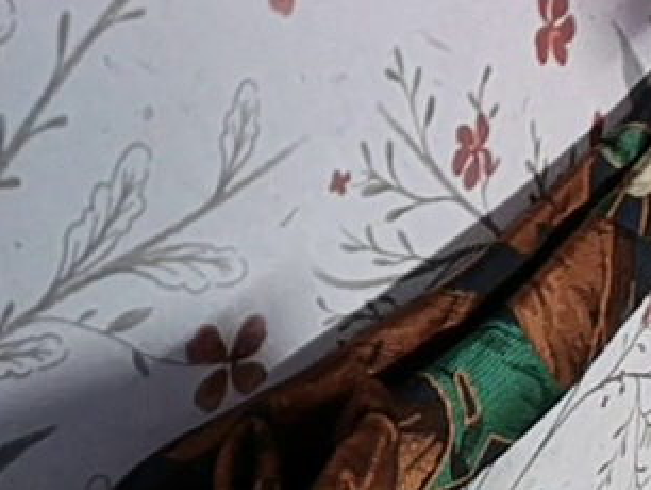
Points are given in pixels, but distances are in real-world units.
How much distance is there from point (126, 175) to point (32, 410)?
3.1 centimetres

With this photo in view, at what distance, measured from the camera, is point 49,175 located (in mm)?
77

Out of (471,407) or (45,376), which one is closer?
(45,376)

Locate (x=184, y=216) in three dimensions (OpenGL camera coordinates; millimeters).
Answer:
(-18, 4, -90)

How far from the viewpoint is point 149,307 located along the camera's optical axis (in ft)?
0.292

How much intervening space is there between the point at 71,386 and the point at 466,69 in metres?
0.082

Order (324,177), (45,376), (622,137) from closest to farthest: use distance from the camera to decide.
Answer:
(45,376) < (324,177) < (622,137)

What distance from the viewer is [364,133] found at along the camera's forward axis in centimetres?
10.8

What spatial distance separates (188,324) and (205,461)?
0.059 feet

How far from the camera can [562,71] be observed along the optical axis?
143 mm

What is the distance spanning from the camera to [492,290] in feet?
0.418

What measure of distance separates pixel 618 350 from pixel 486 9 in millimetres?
107

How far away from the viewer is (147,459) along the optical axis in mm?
92

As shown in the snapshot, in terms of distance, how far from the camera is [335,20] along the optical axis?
0.100 m

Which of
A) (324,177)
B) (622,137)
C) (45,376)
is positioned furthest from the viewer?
(622,137)

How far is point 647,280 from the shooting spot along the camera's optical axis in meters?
0.158

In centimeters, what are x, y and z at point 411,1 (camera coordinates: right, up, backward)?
(1.4, 3.8, -11.0)

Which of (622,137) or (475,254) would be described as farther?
(622,137)

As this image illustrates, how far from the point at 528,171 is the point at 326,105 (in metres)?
0.055

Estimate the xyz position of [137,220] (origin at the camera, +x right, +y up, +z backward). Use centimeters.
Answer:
(-2.3, 0.3, -8.6)

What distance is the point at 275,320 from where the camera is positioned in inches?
4.06

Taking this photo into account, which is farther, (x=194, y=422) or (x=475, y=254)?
(x=475, y=254)

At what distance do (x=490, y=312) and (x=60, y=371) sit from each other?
0.074 m
